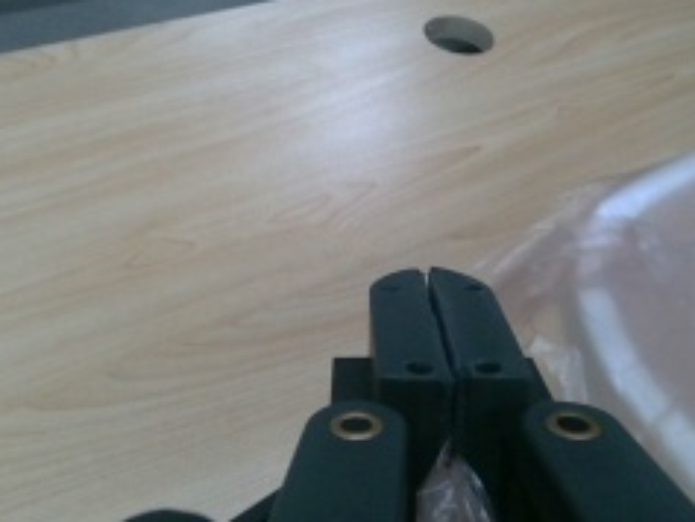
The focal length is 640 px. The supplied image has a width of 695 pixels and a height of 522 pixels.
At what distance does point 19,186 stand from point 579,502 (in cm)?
31.6

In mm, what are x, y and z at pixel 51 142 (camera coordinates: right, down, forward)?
(-153, -61, 333)

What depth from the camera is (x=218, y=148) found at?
0.34m

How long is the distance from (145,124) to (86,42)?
89mm

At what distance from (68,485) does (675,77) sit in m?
0.44

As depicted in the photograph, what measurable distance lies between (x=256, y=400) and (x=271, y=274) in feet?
0.21

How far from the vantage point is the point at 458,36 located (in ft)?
1.45

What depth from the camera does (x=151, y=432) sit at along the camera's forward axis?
235mm

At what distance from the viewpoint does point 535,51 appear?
439mm

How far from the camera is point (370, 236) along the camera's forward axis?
1.020ft

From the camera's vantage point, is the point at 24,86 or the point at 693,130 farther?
the point at 693,130

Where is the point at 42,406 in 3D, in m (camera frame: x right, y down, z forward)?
(-0.115, 0.055, 0.238)

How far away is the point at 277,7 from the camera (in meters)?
0.44

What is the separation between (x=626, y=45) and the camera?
455mm

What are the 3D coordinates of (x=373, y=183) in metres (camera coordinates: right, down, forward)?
(0.014, -0.040, 0.335)

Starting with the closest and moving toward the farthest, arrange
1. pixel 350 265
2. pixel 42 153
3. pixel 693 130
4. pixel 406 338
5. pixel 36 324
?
pixel 406 338, pixel 36 324, pixel 350 265, pixel 42 153, pixel 693 130

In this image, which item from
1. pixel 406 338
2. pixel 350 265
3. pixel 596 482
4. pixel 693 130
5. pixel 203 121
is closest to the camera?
pixel 596 482

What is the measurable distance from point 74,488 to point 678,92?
0.42 metres

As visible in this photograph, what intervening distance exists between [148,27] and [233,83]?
79 millimetres

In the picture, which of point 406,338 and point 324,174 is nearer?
point 406,338

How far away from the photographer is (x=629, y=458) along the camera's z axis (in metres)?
0.06

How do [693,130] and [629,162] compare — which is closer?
[629,162]

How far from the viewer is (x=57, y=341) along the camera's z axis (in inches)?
10.10
